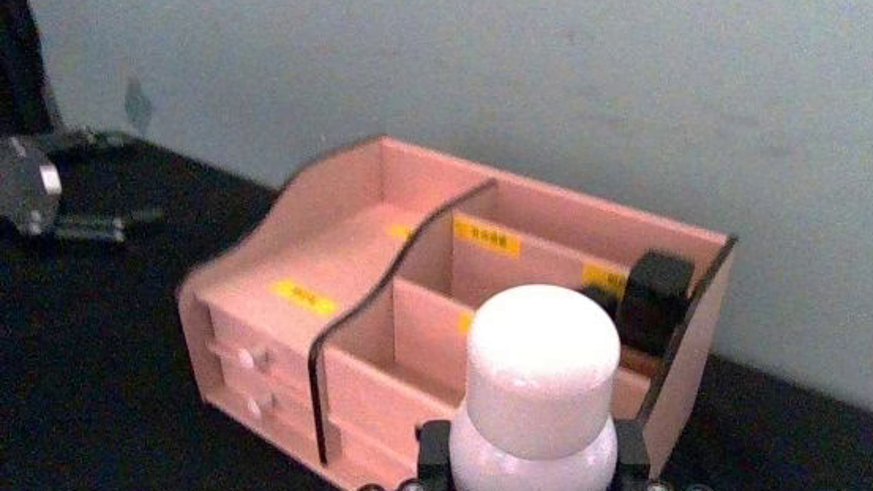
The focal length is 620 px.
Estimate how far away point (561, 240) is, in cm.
42.7
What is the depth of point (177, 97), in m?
0.756
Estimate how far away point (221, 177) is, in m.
0.735
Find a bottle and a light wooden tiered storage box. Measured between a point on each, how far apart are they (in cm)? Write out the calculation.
Bottle: at (531, 436), depth ~ 13.1 cm
Light wooden tiered storage box: at (324, 327), depth ~ 35.7 cm
Difference in the image plane ~ 10.8 cm
Depth difference = 35.7 - 13.1 = 22.6 cm
Straight-line distance = sqrt(difference in the image plane**2 + depth difference**2) = sqrt(10.8**2 + 22.6**2) = 25.0 cm
